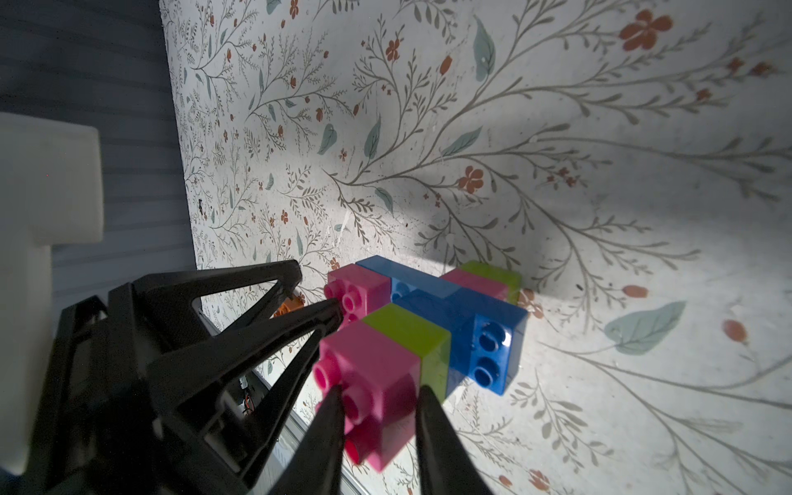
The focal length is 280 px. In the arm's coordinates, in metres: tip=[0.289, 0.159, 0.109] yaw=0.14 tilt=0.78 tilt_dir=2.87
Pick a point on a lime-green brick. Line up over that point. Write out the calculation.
Lime-green brick: pixel (416, 334)
Going straight down, the gripper lands at: (386, 400)
Error right in the image: about 0.000 m
Error up in the image: about 0.016 m
Image right, in the arm's axes = (cos(yaw), sin(yaw)) = (cos(0.14), sin(0.14)) = (0.990, 0.140)
Image up, in the arm's axes = (-sin(yaw), cos(yaw)) = (-0.140, 0.990)
Move = error right * image right + error up * image up = 0.000 * (0.990, 0.140) + 0.016 * (-0.140, 0.990) = (-0.002, 0.016) m
Goal = tip + move = (0.289, 0.159) + (-0.002, 0.016) = (0.287, 0.175) m
Length of the move = sqrt((-0.002)^2 + 0.016^2) = 0.016 m
Already lined up (within 0.02 m)? 0.016 < 0.02, so yes
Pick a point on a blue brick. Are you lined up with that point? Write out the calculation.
Blue brick: pixel (408, 279)
Going straight down, the gripper lands at: (386, 400)
Error right in the image: about -0.029 m, ignoring height (the point only appears right of the landing spot because of the viewpoint)
Error up in the image: about 0.022 m
Image right, in the arm's axes = (cos(yaw), sin(yaw)) = (cos(0.14), sin(0.14)) = (0.990, 0.140)
Image up, in the arm's axes = (-sin(yaw), cos(yaw)) = (-0.140, 0.990)
Move = error right * image right + error up * image up = -0.029 * (0.990, 0.140) + 0.022 * (-0.140, 0.990) = (-0.032, 0.018) m
Goal = tip + move = (0.289, 0.159) + (-0.032, 0.018) = (0.257, 0.177) m
Length of the move = sqrt((-0.032)^2 + 0.018^2) = 0.037 m
Lined up (within 0.02 m)? 0.037 >= 0.02, so no
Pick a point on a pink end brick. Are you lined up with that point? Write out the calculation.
Pink end brick: pixel (364, 361)
Going straight down, the gripper lands at: (386, 400)
Error right in the image: about -0.003 m
Error up in the image: about 0.016 m
Image right, in the arm's axes = (cos(yaw), sin(yaw)) = (cos(0.14), sin(0.14)) = (0.990, 0.140)
Image up, in the arm's axes = (-sin(yaw), cos(yaw)) = (-0.140, 0.990)
Move = error right * image right + error up * image up = -0.003 * (0.990, 0.140) + 0.016 * (-0.140, 0.990) = (-0.005, 0.015) m
Goal = tip + move = (0.289, 0.159) + (-0.005, 0.015) = (0.284, 0.174) m
Length of the move = sqrt((-0.005)^2 + 0.015^2) = 0.016 m
Lined up (within 0.02 m)? 0.016 < 0.02, so yes
